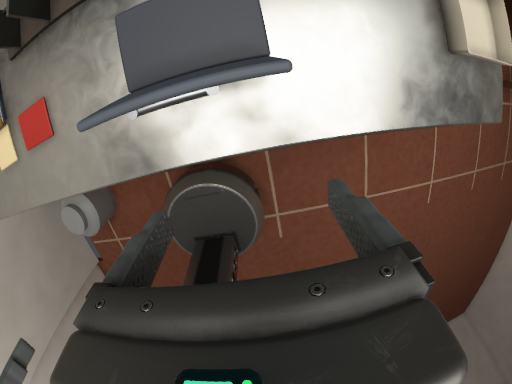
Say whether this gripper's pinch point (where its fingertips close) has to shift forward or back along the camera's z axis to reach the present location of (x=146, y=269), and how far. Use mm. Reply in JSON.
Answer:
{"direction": "back", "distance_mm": 43}

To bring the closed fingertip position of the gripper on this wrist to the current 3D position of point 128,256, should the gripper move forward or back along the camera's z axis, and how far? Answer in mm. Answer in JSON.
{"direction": "back", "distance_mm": 48}

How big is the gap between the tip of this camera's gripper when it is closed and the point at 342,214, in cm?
6.3

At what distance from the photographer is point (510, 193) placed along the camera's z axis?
1460mm

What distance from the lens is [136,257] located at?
104mm

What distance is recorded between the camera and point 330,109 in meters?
0.35

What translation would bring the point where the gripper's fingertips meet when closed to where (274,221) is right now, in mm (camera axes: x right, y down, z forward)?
(125, 177, 1299)

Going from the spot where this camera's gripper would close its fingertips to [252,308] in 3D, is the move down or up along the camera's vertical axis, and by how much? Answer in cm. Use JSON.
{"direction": "down", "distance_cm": 1.9}

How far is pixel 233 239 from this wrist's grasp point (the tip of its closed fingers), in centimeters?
101.2

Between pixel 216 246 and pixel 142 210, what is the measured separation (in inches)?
25.66

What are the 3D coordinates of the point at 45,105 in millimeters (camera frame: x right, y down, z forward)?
(-434, -178, 305)

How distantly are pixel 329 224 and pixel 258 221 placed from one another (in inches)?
22.88

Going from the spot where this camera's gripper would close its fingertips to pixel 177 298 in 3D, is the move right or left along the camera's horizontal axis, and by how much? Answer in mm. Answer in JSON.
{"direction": "left", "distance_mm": 17}

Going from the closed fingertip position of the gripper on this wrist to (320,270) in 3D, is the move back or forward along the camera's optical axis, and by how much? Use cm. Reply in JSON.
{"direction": "back", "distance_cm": 9.1}

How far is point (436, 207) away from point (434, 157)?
1.519 ft

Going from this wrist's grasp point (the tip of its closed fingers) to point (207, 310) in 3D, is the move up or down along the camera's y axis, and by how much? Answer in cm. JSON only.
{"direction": "down", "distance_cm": 2.1}

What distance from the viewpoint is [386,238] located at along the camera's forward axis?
0.08 meters

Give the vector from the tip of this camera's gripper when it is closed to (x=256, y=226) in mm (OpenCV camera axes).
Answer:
(9, 165, 1009)

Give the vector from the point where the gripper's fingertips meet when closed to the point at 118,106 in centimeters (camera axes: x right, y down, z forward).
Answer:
(-11.9, -8.9, 2.1)

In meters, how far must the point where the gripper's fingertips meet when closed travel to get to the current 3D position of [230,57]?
0.23
